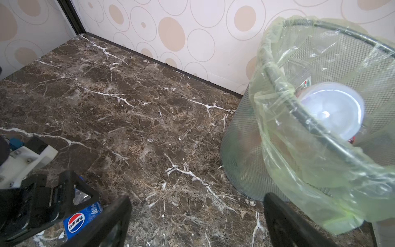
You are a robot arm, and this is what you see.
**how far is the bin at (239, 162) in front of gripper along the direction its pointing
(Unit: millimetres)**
159mm.

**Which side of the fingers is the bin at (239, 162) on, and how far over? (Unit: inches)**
3.6in right.

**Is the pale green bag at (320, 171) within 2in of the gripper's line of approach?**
No.

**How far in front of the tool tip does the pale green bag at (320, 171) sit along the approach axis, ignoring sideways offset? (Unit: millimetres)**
26mm.

